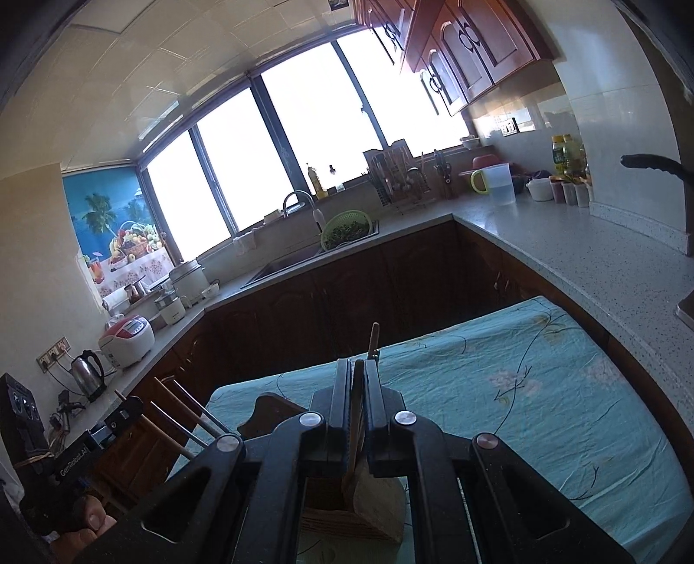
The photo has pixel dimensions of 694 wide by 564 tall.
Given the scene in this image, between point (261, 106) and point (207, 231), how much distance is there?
107.6 cm

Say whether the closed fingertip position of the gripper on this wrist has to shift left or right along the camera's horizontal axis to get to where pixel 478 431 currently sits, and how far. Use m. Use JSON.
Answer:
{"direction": "right", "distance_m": 0.150}

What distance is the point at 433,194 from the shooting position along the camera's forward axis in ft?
4.650

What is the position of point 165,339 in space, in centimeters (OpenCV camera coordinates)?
(-97.7, 22.1, 113.1)

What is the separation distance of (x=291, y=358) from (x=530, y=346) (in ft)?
4.317

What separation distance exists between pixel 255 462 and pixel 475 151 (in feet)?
6.189

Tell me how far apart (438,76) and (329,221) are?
1060 millimetres

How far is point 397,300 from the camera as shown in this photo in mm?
1280

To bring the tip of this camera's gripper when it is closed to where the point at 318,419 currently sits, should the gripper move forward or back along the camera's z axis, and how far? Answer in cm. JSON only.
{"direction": "back", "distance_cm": 5.5}

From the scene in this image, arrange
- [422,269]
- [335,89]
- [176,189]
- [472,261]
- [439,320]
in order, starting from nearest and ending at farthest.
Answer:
[472,261] < [422,269] < [439,320] < [335,89] < [176,189]

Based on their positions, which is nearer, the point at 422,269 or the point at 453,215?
the point at 453,215

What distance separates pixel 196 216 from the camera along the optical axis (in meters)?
1.851

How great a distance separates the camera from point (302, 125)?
155.7 centimetres

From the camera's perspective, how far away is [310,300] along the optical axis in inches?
51.51

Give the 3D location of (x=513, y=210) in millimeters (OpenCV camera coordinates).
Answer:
(571, -306, 784)

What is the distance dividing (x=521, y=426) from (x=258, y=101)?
216.9 centimetres

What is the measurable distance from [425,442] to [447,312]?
4.294 ft

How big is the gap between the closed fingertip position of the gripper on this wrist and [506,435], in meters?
0.244

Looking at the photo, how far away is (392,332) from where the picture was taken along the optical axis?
1.359m

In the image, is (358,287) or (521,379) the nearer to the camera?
(521,379)

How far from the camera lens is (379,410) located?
0.263ft

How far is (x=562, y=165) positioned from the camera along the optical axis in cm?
69.5

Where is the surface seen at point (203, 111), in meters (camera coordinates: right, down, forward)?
(-1.159, -1.444, 1.453)

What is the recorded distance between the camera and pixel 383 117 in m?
1.510

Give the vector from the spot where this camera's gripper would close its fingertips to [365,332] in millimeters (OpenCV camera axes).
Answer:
(66, 146, 1240)

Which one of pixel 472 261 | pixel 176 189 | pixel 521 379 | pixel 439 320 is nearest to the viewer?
pixel 521 379

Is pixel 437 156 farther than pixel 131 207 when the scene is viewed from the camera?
No
